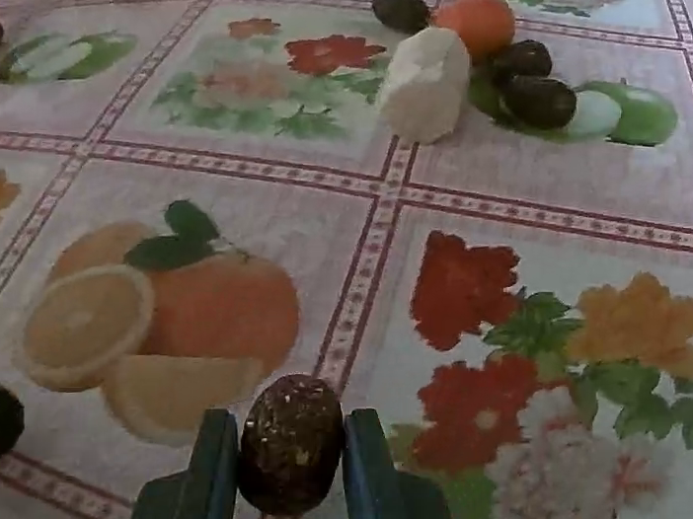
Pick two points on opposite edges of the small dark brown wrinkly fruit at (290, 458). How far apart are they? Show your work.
Actual size ≈ 2.9 cm
Opposite edges: (285, 516), (298, 373)
Size in pixels = √((298 − 285)² + (516 − 373)²) = 144 px
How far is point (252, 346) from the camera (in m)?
0.17
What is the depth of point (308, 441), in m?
0.11
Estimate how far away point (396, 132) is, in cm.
20.3
